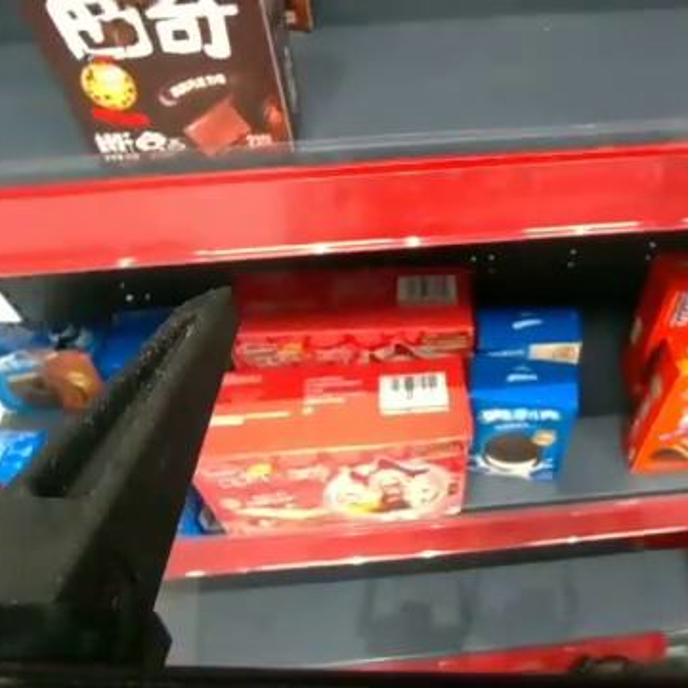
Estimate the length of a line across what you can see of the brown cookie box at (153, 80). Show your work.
True span ≈ 9.3 cm
Edge pixels: (60, 80), (289, 80)
Span in the image = 289 - 60 = 229 px
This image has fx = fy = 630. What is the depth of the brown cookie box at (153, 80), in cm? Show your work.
Distance from the camera = focal length × true span / span in the image = 630 × 9.3 / 229 = 25.6 cm
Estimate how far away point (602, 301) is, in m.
0.75
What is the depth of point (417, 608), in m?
0.97
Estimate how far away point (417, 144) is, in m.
0.28
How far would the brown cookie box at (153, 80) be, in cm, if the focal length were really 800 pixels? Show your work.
Distance from the camera = focal length × true span / span in the image = 800 × 9.3 / 229 = 32.5 cm
